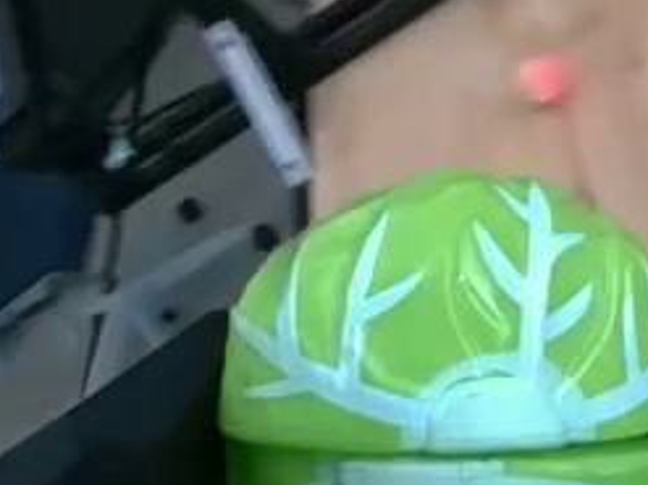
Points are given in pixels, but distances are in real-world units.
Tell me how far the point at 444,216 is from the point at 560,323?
15 millimetres

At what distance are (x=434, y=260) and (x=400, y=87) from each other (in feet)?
2.061

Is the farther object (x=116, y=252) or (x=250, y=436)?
(x=116, y=252)

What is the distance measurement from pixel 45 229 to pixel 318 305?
1782mm

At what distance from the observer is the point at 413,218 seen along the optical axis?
0.272 ft

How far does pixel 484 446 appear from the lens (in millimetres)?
75

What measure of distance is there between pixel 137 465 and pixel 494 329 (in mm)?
33

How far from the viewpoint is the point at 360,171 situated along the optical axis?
675 millimetres

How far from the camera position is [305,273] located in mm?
85

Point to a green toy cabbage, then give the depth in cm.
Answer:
(449, 357), 7.7 cm

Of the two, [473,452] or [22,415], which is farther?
[22,415]

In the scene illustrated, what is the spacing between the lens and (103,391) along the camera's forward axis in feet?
0.274

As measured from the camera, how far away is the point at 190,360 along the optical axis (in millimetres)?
92

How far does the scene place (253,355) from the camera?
0.085 metres

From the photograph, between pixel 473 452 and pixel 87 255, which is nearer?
pixel 473 452

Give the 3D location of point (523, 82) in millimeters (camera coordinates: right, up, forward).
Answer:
(143, 114, 596)

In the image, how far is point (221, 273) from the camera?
222.6cm

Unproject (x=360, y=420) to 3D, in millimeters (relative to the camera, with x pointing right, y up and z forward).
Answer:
(3, -16, 77)
